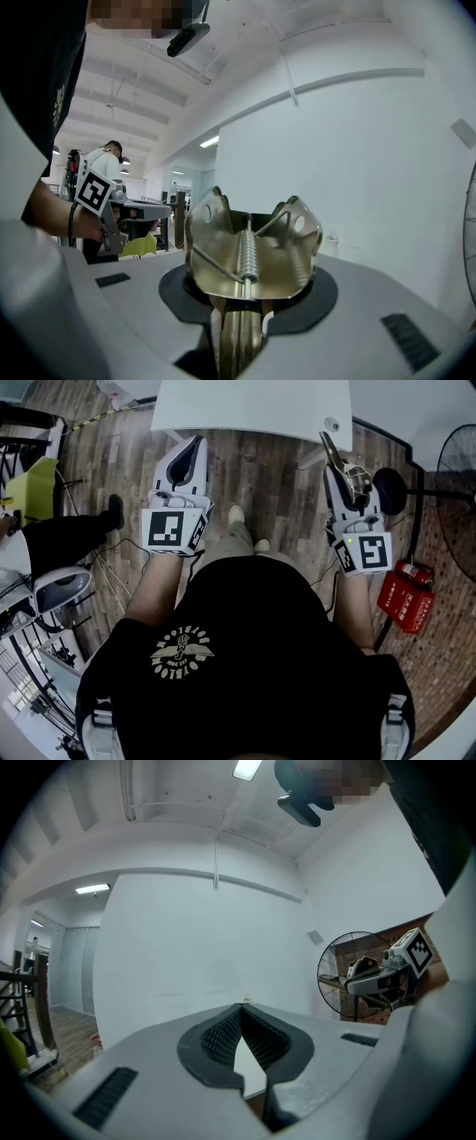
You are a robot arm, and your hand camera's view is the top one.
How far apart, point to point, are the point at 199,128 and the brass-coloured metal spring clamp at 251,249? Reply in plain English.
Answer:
The point at 199,128 and the brass-coloured metal spring clamp at 251,249 sit about 214.7 cm from each other.
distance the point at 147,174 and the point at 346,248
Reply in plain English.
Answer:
The estimated distance from the point at 346,248 to the point at 147,174 is 646.2 cm.
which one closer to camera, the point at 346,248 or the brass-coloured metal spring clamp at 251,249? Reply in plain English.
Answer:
The point at 346,248 and the brass-coloured metal spring clamp at 251,249 differ in depth, and the closer of them is the brass-coloured metal spring clamp at 251,249.
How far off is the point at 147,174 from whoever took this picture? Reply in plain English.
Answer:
From where the picture was taken, the point at 147,174 is about 484.2 cm away.
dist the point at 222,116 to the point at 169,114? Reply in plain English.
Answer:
The straight-line distance between the point at 222,116 and the point at 169,114 is 309.7 cm.
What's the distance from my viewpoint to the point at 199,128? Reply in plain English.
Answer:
In this image, the depth of the point at 199,128 is roughly 183.6 cm.
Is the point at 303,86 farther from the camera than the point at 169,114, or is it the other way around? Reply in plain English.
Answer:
Comparing the point at 303,86 with the point at 169,114, the object at greater depth is the point at 169,114.
